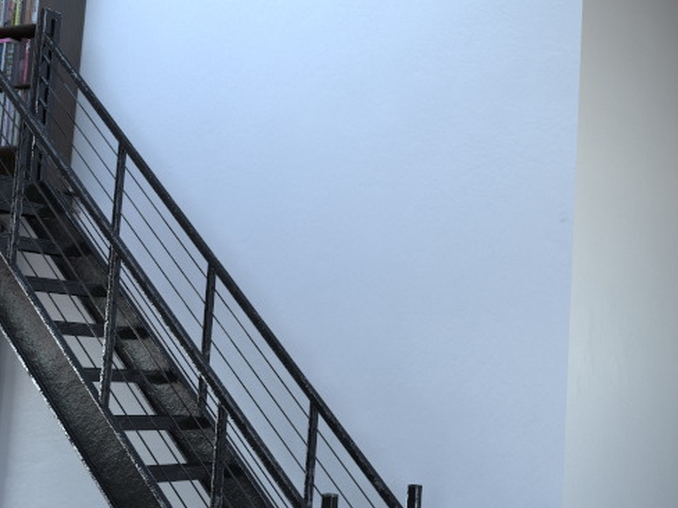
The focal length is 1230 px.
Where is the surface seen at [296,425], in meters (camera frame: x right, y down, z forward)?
(-0.17, 0.71, 5.15)

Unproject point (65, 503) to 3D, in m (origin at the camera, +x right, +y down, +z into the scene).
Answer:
(-1.25, 1.14, 5.79)

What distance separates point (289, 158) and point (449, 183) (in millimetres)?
798

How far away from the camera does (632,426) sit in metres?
5.11

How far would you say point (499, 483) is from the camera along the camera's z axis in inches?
182

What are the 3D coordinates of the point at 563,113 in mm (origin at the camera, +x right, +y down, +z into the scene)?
(856, -538, 4641)

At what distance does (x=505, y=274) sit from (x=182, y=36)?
6.63 feet

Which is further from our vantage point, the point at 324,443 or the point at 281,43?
the point at 281,43

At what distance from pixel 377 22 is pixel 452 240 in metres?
1.01

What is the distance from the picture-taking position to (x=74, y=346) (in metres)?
5.88

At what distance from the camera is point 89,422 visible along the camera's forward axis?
4.62 metres

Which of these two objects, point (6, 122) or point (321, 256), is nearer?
point (321, 256)

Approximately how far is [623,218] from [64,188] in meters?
2.67

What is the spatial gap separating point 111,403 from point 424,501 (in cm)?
167

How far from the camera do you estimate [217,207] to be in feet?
18.1

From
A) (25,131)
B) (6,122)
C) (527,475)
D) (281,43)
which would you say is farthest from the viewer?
(6,122)

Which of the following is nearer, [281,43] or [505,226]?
[505,226]

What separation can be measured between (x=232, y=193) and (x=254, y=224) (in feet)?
0.63

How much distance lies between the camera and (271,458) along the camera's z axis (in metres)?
4.17

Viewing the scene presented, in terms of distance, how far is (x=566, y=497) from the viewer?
4.50m

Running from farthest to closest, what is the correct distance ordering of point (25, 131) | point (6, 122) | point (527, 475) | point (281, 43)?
point (6, 122)
point (281, 43)
point (25, 131)
point (527, 475)

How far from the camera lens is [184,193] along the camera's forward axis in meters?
5.62

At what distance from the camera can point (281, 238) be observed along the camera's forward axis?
5299 mm
